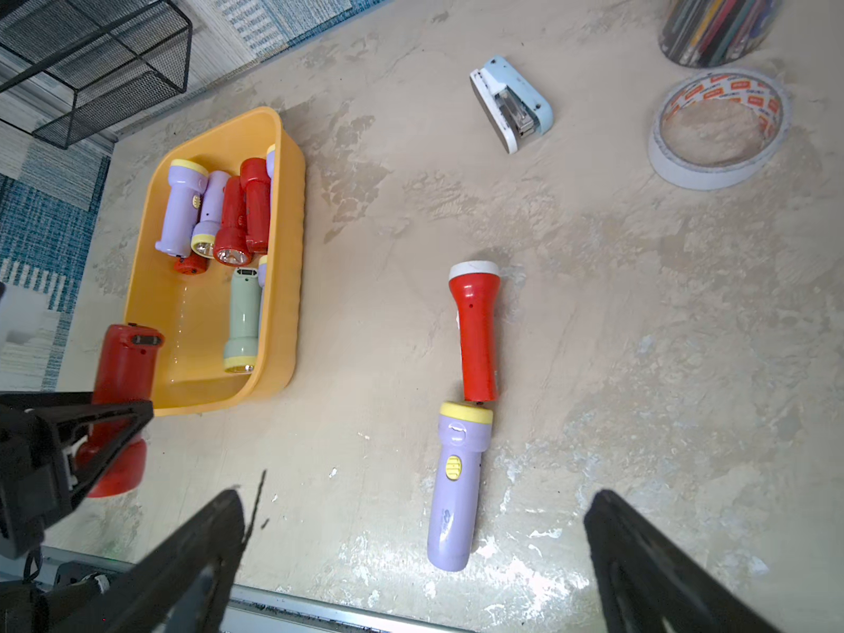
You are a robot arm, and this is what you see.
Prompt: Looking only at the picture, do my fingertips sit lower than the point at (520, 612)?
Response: No

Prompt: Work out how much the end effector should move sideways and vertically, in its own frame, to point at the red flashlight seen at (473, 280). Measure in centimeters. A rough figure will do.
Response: Right by 5 cm / down by 3 cm

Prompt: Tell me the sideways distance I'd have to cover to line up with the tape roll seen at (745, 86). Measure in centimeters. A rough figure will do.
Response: Right by 27 cm

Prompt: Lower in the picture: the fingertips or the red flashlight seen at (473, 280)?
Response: The fingertips

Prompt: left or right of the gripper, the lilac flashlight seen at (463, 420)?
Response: Right

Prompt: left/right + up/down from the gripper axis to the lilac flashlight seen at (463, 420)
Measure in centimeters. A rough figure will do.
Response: Right by 4 cm / down by 12 cm

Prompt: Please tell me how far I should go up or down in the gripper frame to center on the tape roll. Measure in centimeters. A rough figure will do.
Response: Up by 11 cm

